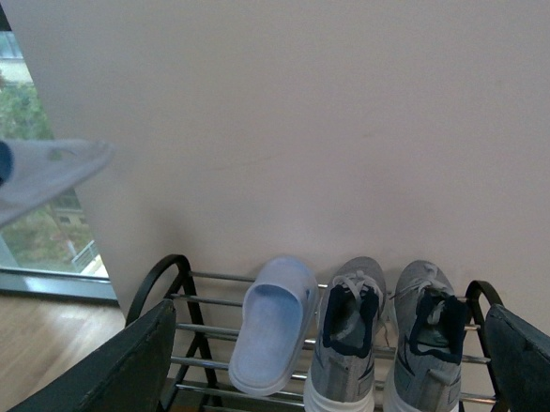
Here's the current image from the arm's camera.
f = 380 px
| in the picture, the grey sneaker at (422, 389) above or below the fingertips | below |
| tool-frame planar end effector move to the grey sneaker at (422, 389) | right 119 mm and down 268 mm |
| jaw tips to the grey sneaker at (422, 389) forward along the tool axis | 177 mm |
